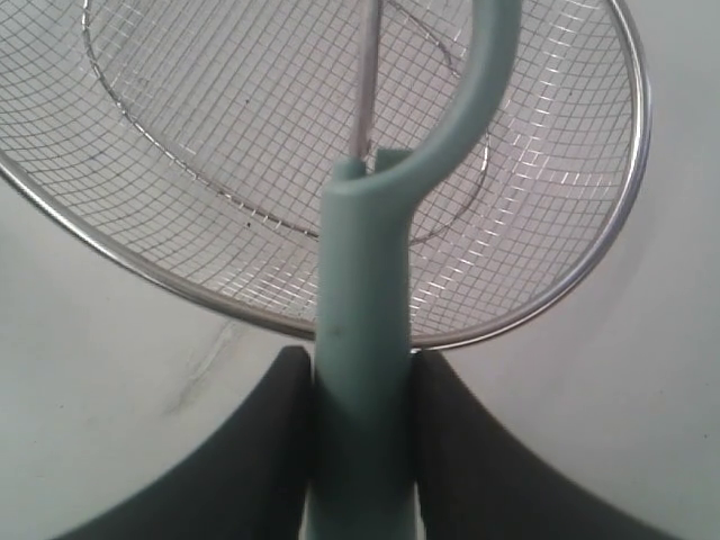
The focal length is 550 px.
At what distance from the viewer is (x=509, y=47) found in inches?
4.04

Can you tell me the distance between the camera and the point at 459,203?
10.48 inches

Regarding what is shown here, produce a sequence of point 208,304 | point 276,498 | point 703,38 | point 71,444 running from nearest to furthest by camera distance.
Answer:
point 276,498 → point 208,304 → point 71,444 → point 703,38

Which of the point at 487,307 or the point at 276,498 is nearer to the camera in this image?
the point at 276,498

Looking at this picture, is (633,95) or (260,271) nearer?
(633,95)

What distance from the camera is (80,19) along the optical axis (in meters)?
0.263

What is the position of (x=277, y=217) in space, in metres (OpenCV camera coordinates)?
(-0.038, -0.014, 0.261)

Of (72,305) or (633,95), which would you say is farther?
(72,305)

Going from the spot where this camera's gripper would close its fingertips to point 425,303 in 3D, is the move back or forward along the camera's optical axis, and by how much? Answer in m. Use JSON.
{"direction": "forward", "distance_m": 0.144}

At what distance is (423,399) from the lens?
96mm

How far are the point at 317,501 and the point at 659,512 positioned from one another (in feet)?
0.750

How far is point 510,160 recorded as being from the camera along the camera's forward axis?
27.0cm

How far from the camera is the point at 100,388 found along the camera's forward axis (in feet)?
0.827

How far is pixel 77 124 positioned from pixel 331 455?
0.220 m

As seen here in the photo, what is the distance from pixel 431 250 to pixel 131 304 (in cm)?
14.2

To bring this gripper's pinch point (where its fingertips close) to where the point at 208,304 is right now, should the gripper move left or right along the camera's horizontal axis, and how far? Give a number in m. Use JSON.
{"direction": "left", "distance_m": 0.051}

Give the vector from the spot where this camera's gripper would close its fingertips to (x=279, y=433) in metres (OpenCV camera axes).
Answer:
(-0.011, -0.003, -0.035)

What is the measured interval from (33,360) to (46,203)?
3.78 inches

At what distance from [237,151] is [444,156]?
0.584 ft

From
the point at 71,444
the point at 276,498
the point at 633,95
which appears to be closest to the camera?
the point at 276,498

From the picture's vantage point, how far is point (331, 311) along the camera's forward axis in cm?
10.5

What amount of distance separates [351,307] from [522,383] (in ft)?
0.607

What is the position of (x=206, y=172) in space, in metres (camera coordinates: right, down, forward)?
(-0.071, -0.035, 0.261)

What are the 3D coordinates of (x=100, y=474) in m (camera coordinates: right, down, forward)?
(-0.114, 0.100, 0.248)

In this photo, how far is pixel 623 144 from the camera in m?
0.274

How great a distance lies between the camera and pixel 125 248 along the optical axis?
0.194 metres

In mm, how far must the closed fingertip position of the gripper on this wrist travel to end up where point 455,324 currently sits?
151
